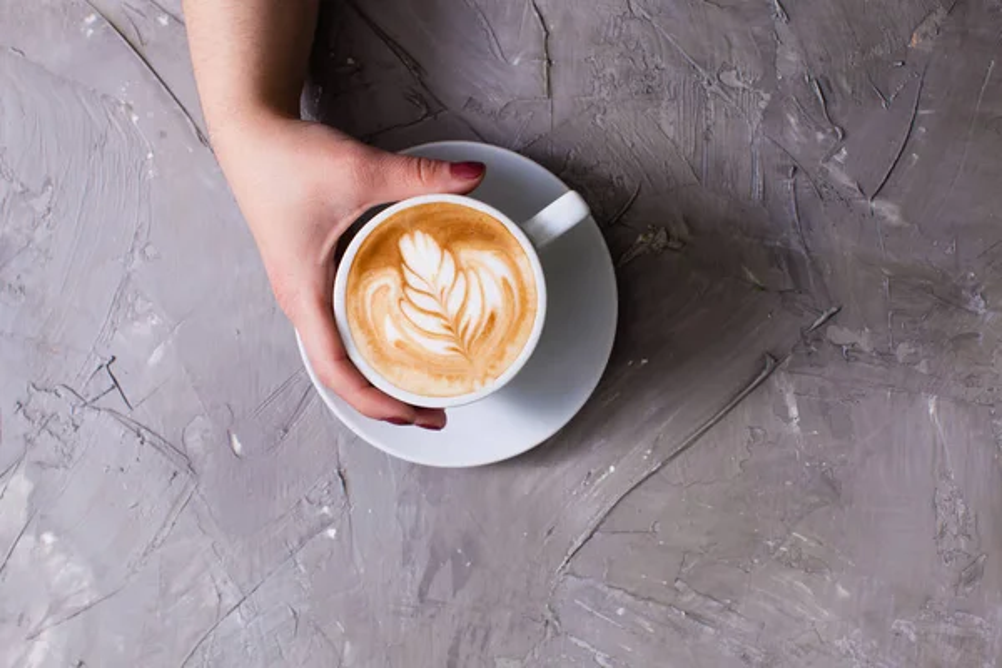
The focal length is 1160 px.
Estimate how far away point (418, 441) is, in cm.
55.2
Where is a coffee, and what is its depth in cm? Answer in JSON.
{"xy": [441, 299], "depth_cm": 49.9}
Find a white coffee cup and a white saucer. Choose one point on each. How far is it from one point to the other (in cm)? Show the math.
White coffee cup: pixel (525, 237), depth ≈ 49.1 cm
White saucer: pixel (553, 353), depth ≈ 54.9 cm
Gap in the image plane ≈ 5.2 cm
Depth gap = 54.9 − 49.1 = 5.8 cm
Distance = √(gap in the image plane² + depth gap²) = √(5.2² + 5.8²) = 7.8 cm
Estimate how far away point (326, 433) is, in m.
0.590
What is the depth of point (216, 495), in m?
0.594
